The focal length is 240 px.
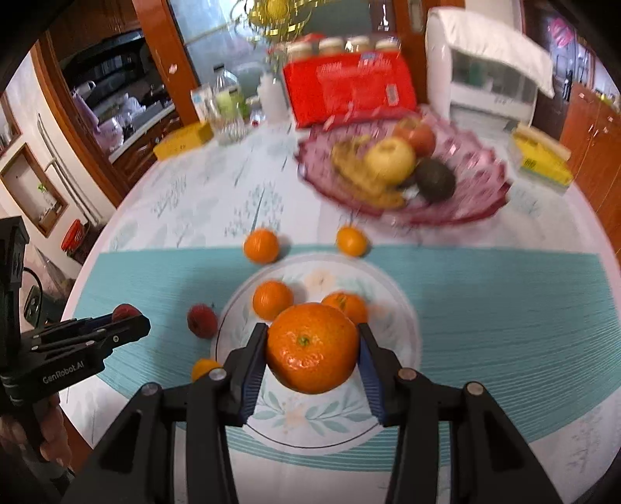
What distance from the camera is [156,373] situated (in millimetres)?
213

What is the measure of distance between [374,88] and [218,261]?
0.455 m

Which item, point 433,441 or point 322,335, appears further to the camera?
point 322,335

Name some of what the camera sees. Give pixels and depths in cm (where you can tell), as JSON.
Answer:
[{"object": "red glass fruit bowl", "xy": [474, 206]}, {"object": "red package", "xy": [349, 93], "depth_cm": 38.8}, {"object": "plate", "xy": [400, 322], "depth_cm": 20.7}]

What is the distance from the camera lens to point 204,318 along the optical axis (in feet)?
0.704

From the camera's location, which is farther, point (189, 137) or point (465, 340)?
point (189, 137)

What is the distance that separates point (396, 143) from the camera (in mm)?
260

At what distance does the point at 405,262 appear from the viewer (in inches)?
9.44

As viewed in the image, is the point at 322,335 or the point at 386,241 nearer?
the point at 322,335

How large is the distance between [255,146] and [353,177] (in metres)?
0.292

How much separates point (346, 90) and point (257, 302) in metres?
0.446

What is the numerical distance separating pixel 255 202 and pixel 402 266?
226mm

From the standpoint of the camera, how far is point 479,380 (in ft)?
0.516

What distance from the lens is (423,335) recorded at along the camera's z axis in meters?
0.195

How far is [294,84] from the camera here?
0.380 meters

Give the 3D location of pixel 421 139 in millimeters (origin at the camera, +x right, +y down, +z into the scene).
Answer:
(151, -175, 267)

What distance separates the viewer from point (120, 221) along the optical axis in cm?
41.9

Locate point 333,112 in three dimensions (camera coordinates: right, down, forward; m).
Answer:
(0.045, -0.318, 0.413)
